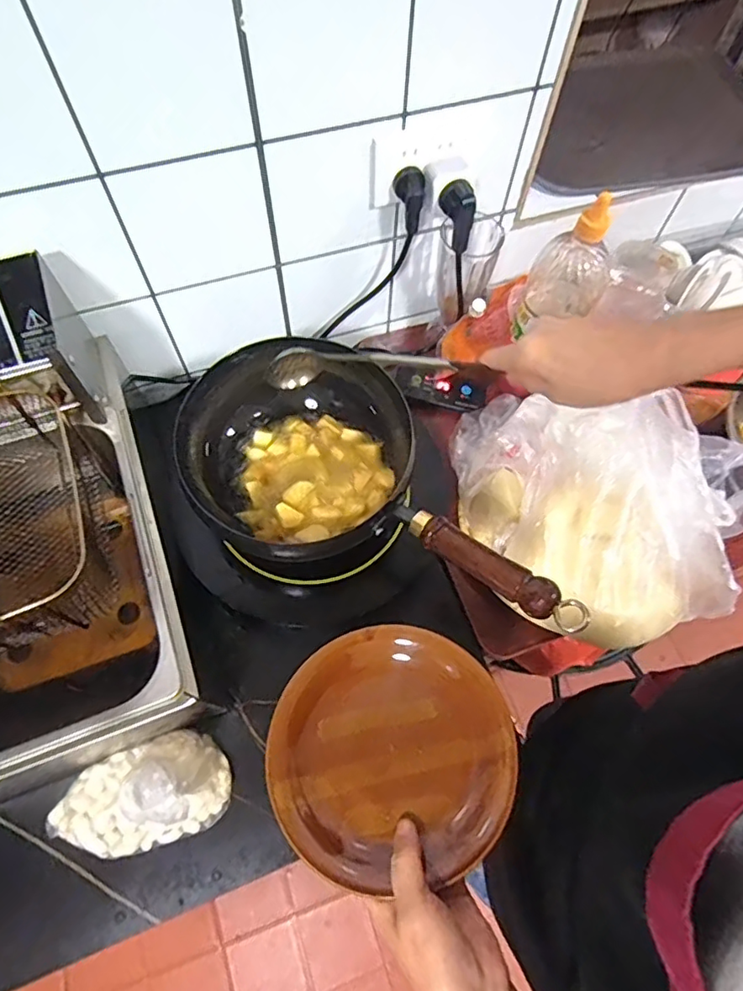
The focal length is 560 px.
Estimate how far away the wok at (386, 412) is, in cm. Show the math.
Edge pixels: (187, 397), (587, 622)
True size: about 47.3 cm
Size in pixels = sqrt((587 - 187)^2 + (622 - 397)^2) = 459 px
Distance = focal length * true size / size in pixels = 560 * 47.3 / 459 = 57.7 cm
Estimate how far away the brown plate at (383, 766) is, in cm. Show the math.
Edge pixels: (389, 624), (387, 898)
True size: about 21.1 cm
Size in pixels = sqrt((389 - 387)^2 + (898 - 624)^2) = 274 px
Distance = focal length * true size / size in pixels = 560 * 21.1 / 274 = 43.1 cm
